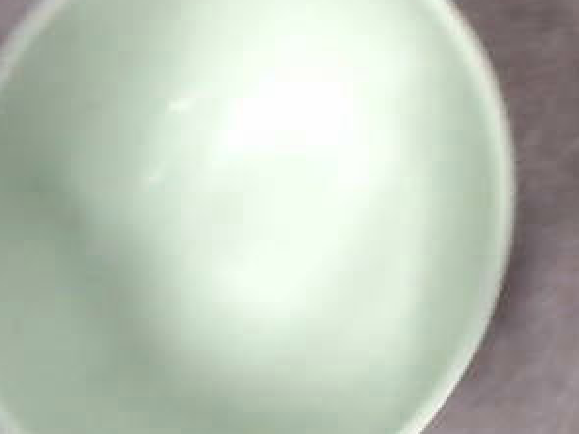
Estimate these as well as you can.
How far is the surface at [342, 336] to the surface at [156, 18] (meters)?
0.094

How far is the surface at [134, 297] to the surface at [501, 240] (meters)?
0.118

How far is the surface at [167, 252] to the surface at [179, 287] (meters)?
0.011

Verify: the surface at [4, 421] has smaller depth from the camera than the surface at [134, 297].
Yes.

